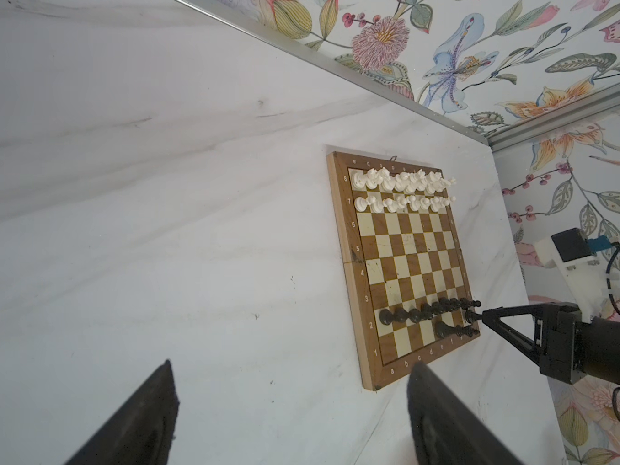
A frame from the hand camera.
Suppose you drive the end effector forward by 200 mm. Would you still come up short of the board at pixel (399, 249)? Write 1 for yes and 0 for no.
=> 1
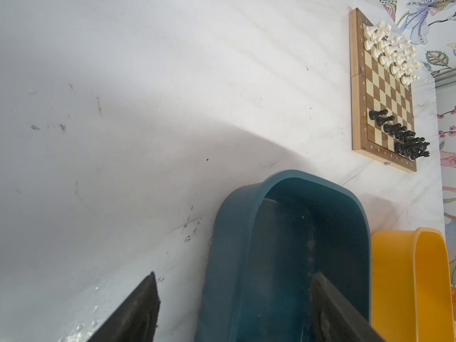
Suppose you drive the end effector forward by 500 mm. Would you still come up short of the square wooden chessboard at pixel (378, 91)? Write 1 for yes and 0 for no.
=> 0
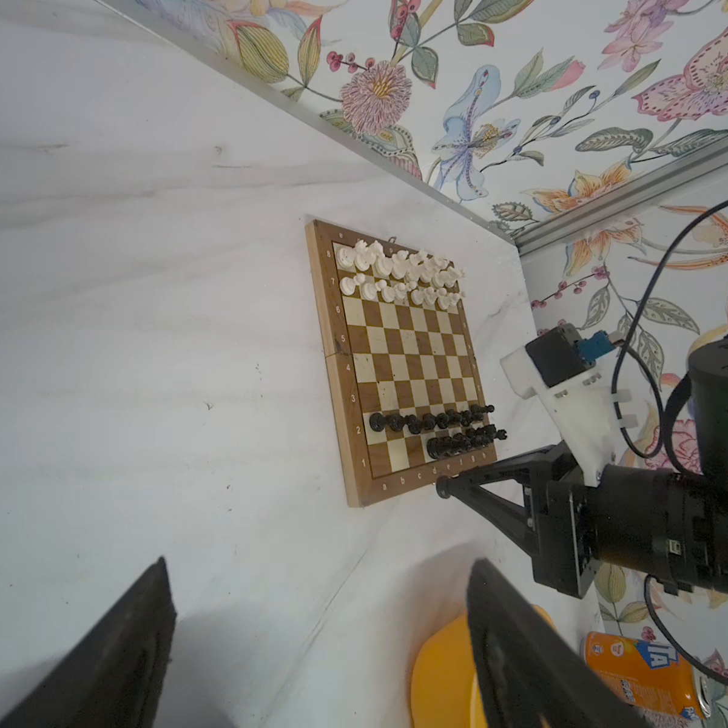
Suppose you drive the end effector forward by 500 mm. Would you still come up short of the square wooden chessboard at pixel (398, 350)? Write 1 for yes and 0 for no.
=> 0
